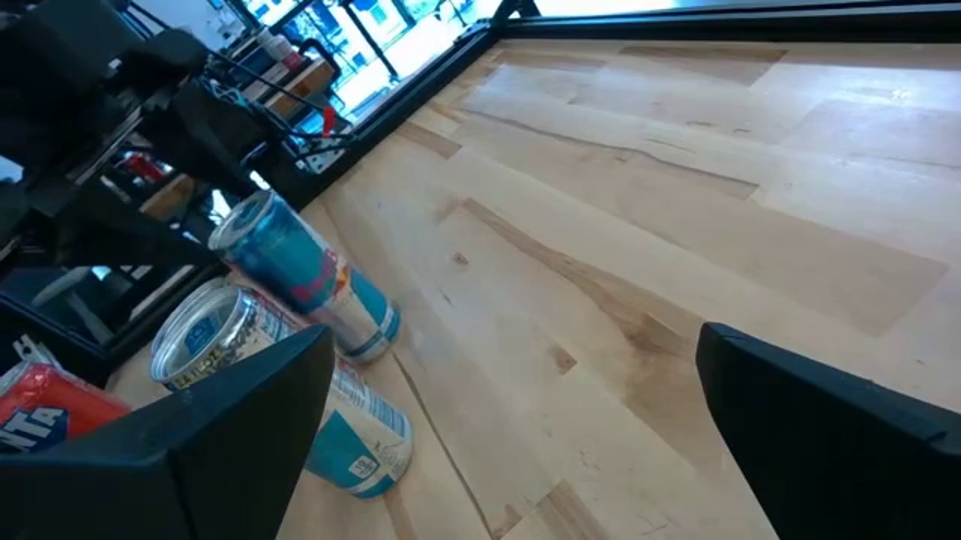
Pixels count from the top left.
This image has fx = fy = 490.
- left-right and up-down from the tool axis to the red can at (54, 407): Left by 33.5 cm; down by 17.3 cm.
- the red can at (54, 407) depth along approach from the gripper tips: 21.6 cm.
